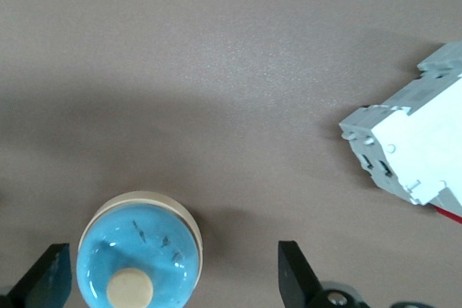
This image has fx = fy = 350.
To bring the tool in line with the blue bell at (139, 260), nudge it left.
